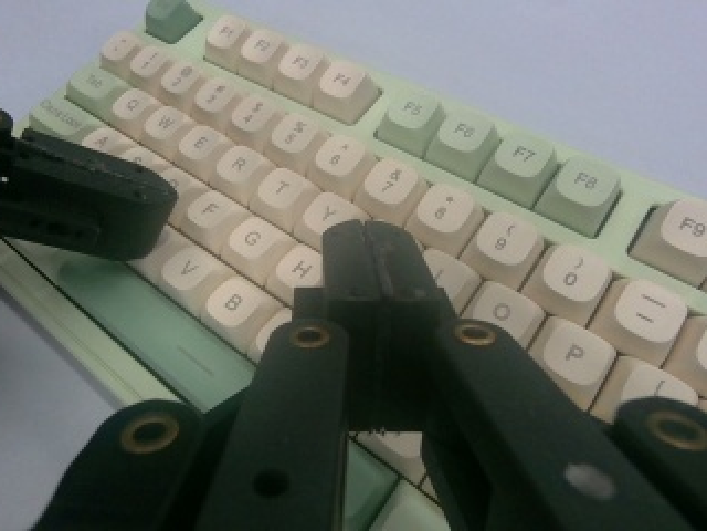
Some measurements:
more remote of the surface at (655, 363) and the surface at (502, 23):
The surface at (502, 23).
more remote of the surface at (56, 275) and the surface at (621, 89):
The surface at (621, 89).
more remote of the surface at (586, 226) and the surface at (465, 485):
The surface at (586, 226).
camera range to the surface at (237, 211):
0.149 m.
